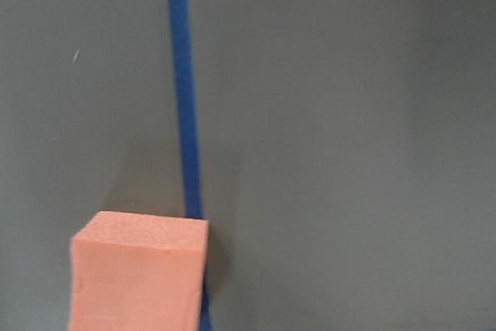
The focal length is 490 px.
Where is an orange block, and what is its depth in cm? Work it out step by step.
Pixel: (138, 264)
Edges: (72, 290), (199, 302)
Apparent span = sqrt((199 - 72)^2 + (302 - 290)^2) = 128 px
Real span: about 5.6 cm
Depth = focal length * real span / apparent span = 490 * 5.6 / 128 = 21.4 cm
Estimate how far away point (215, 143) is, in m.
0.261
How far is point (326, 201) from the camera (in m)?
0.266
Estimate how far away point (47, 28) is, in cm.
25.2
